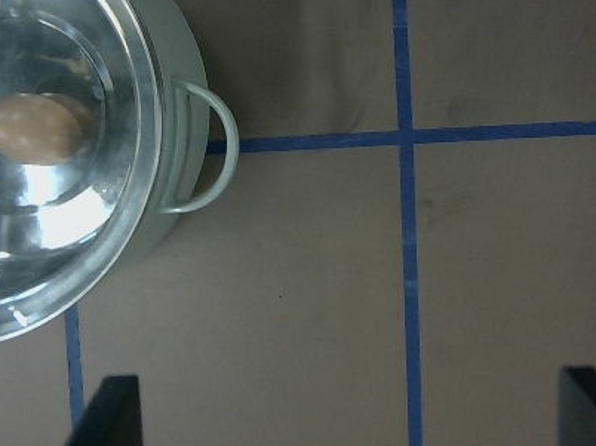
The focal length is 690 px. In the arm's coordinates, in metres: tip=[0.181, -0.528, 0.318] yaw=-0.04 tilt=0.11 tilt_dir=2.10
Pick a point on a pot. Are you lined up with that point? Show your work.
Pot: at (14, 108)
Spot straight below the gripper: (340, 216)
Gap right in the image ≈ -0.186 m
Gap up in the image ≈ 0.077 m
Image right, in the arm's axes = (cos(yaw), sin(yaw)) = (cos(-0.04), sin(-0.04)) = (0.999, -0.040)
Image up, in the arm's axes = (-sin(yaw), cos(yaw)) = (0.040, 0.999)
Move = gap right · image right + gap up · image up = -0.186 · (0.999, -0.040) + 0.077 · (0.040, 0.999) = (-0.183, 0.084) m
Goal = tip + move = (0.181, -0.528) + (-0.183, 0.084) = (-0.002, -0.444) m
Distance to move = √((-0.183)² + 0.084²) = 0.201 m
Lined up (within 0.02 m)? 0.201 ≥ 0.02, so no
